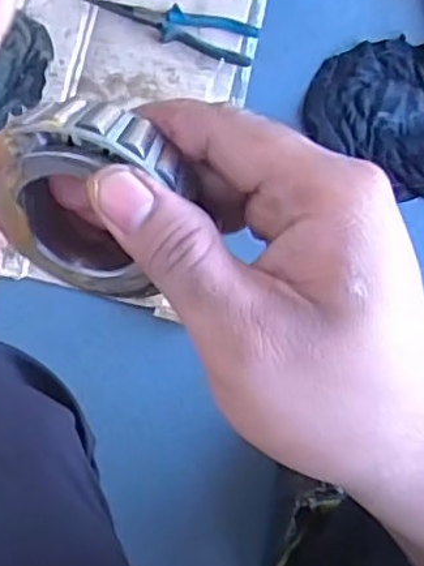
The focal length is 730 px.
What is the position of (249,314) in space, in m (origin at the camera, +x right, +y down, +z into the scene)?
(0.010, 0.008, 0.190)

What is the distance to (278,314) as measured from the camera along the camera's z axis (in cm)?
19.0

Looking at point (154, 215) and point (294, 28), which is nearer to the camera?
point (154, 215)

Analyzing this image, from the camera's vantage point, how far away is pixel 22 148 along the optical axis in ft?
0.68

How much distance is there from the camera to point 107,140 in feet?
0.67

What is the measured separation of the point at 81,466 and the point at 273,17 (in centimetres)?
59.6

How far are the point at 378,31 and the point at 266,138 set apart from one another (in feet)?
2.49

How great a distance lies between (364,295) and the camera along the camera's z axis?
19.1 centimetres

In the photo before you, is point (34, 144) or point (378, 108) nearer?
point (34, 144)

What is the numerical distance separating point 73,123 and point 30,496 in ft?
1.11

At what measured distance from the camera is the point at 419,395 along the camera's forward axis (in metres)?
0.21

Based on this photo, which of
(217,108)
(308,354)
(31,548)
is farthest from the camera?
(31,548)

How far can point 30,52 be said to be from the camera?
31.98 inches

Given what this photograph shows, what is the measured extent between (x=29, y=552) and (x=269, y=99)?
0.58 meters

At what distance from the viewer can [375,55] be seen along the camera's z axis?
2.876ft

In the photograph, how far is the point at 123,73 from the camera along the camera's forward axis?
823mm

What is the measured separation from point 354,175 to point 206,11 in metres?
0.73

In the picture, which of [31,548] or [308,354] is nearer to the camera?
[308,354]

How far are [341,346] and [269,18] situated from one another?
2.495ft

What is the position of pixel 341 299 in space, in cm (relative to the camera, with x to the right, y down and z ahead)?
(3.3, 0.4, 18.9)

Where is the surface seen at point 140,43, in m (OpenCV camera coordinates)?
(-0.083, -0.275, 0.836)

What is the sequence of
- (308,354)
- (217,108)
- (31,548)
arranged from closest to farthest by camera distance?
1. (308,354)
2. (217,108)
3. (31,548)

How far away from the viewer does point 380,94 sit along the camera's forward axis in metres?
0.86
